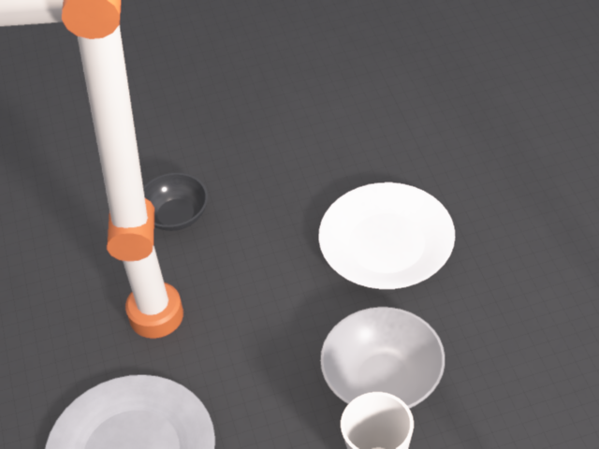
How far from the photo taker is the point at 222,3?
6.104 ft

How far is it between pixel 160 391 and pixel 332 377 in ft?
0.69

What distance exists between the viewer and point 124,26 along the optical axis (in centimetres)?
183.9

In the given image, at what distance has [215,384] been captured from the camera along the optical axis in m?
1.40

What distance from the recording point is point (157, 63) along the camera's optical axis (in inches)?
70.03

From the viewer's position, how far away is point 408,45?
176.8 centimetres

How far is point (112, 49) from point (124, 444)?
503 millimetres

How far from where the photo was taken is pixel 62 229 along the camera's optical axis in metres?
1.58

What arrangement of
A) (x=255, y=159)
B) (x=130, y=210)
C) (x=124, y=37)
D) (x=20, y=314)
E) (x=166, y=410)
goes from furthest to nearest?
(x=124, y=37) → (x=255, y=159) → (x=20, y=314) → (x=166, y=410) → (x=130, y=210)

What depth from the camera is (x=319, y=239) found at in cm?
150.5

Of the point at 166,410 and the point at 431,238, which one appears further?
the point at 431,238

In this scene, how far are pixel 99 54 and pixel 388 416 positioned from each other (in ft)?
1.69

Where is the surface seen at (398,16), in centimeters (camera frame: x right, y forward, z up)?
(15.9, 181.3, 33.5)

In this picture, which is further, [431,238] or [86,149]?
[86,149]

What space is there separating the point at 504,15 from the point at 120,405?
88.3cm

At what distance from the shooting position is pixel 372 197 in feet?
5.10

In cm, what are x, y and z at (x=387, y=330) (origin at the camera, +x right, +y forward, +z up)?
(11.0, 141.2, -13.3)
